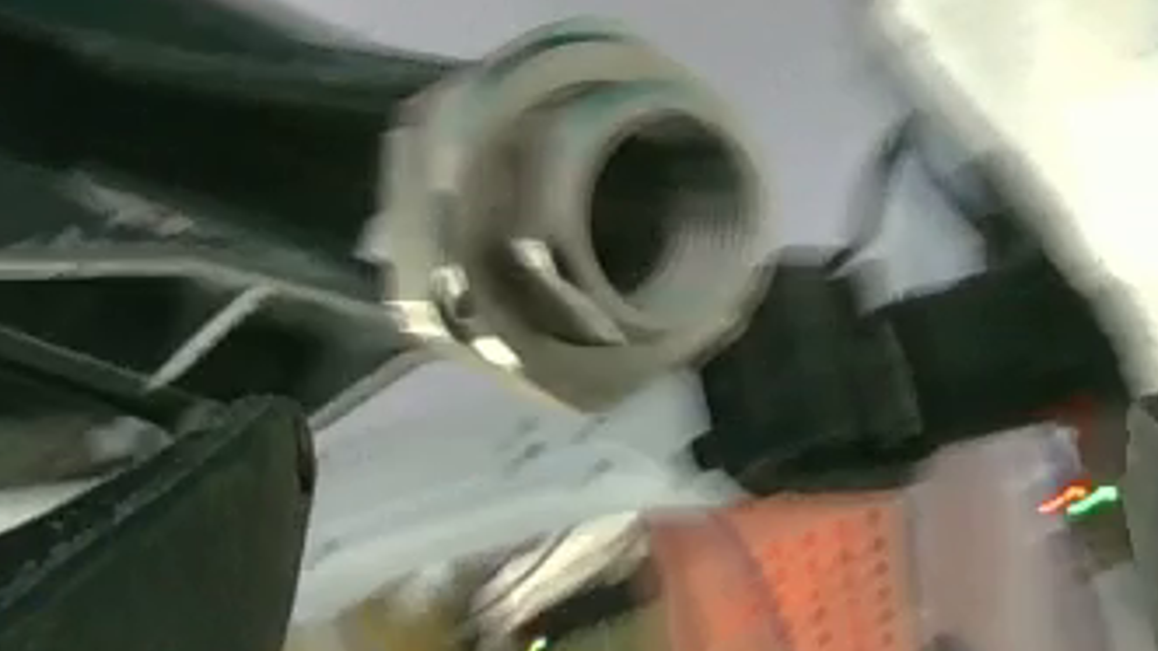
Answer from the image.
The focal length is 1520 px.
- What gripper opening do I need for the silver fitting at pixel (575, 197)?
- 40 mm.
- Find the depth of the silver fitting at pixel (575, 197).
- 149 mm.
